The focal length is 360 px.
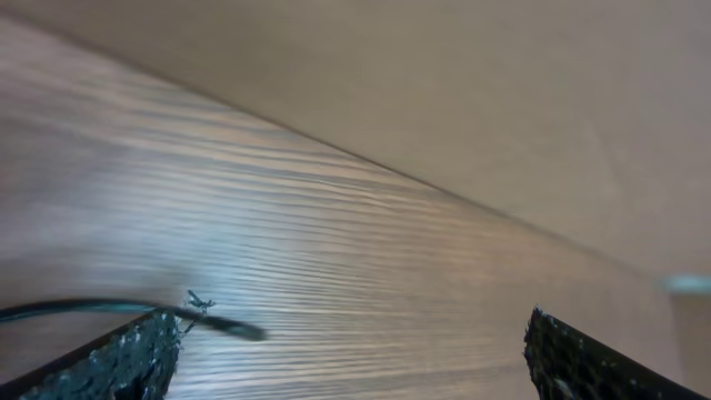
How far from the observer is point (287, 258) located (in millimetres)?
241

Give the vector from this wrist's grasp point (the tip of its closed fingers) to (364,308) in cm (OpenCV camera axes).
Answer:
(0.7, 4.8, 17.8)

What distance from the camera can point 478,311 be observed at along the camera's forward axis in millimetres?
361

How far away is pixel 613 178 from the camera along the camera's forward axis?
0.317 m

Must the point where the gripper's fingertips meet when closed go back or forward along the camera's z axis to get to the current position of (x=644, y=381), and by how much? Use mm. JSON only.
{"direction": "back", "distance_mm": 35}

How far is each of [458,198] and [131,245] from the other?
29.2cm

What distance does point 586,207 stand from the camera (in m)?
0.395

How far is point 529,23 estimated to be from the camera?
16.1 centimetres

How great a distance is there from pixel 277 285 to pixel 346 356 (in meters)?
0.074

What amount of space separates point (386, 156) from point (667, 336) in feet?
2.790

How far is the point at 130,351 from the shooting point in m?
0.075

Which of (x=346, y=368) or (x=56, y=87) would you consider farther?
(x=346, y=368)

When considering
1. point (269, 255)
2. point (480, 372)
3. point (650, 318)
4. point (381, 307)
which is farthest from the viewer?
point (650, 318)

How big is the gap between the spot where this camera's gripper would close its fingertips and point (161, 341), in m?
0.047

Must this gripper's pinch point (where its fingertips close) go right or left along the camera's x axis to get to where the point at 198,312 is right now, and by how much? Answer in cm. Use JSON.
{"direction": "left", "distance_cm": 8.8}

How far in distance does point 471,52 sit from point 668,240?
0.524 meters

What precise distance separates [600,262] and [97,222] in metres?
0.681

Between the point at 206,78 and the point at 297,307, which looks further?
the point at 297,307

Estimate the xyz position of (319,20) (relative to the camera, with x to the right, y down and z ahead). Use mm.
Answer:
(-17, -83, 166)

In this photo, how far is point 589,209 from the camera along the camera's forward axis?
0.399 m

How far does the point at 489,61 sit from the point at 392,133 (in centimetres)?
9.2

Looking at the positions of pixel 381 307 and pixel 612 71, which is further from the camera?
pixel 381 307

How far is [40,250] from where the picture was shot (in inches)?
6.45

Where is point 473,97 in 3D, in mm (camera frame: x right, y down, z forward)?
(70, -62, 216)

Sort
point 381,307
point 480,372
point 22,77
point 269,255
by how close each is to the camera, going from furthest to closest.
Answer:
point 480,372, point 381,307, point 269,255, point 22,77

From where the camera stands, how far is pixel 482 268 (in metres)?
0.379

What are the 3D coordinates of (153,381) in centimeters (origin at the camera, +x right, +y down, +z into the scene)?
(-4.8, 4.3, 8.4)
